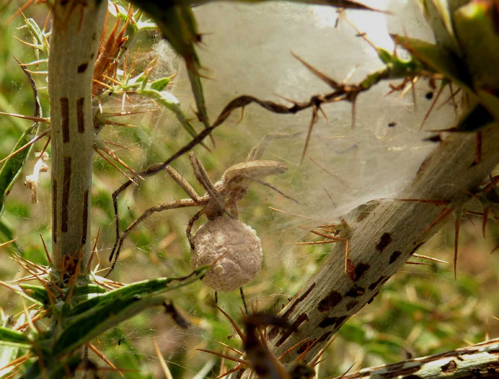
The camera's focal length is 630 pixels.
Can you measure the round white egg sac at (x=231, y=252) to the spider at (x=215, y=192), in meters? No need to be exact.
0.01 metres
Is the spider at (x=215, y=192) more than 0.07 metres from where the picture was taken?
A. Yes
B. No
A.
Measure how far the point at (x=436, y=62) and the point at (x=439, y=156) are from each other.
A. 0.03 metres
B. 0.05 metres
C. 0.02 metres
C.
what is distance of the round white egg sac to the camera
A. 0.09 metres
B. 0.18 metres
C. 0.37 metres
A.
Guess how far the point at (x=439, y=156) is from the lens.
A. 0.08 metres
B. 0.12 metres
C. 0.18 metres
A.
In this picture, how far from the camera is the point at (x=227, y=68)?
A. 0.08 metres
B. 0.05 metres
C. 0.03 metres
A.
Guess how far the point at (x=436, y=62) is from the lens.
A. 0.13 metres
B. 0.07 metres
B.
